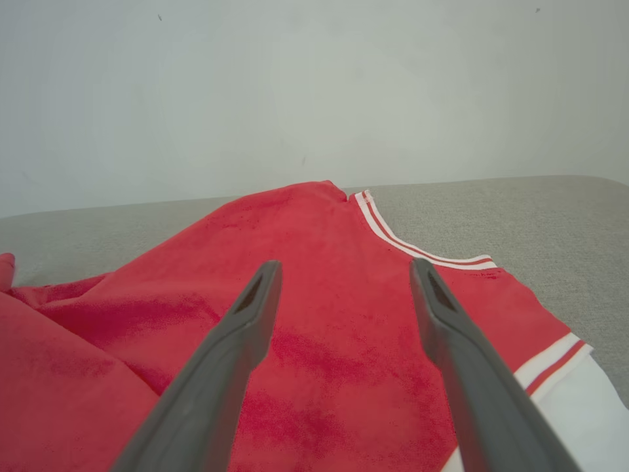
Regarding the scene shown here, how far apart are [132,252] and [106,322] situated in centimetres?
13.6

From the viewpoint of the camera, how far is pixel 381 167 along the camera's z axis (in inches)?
23.24

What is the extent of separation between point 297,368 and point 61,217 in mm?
474

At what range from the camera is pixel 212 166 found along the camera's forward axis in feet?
2.123

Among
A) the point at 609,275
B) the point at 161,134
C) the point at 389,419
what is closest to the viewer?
the point at 389,419

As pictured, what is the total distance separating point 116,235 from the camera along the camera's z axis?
0.396 m

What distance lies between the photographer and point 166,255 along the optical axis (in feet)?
0.867

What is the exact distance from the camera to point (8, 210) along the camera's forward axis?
0.771 metres

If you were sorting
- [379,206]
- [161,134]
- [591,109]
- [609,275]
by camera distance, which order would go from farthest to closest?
[161,134] > [591,109] > [379,206] > [609,275]

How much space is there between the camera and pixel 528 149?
1.730 ft

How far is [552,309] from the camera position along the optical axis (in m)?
0.197

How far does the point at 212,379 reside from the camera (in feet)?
0.223

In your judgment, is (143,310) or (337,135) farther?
(337,135)

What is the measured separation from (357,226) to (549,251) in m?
0.171

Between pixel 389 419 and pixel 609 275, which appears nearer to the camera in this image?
pixel 389 419

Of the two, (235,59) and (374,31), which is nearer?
(374,31)

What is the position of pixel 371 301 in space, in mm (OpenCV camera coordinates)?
(39, 45, 216)

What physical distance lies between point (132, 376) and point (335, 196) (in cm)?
23.0

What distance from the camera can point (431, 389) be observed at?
0.161m

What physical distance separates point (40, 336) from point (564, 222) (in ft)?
1.393

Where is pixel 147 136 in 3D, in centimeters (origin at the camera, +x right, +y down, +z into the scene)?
(-30.0, -18.1, 64.1)

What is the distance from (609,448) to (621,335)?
82mm

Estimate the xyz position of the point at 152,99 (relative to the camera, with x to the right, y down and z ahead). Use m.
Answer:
(-0.277, -0.236, 0.609)
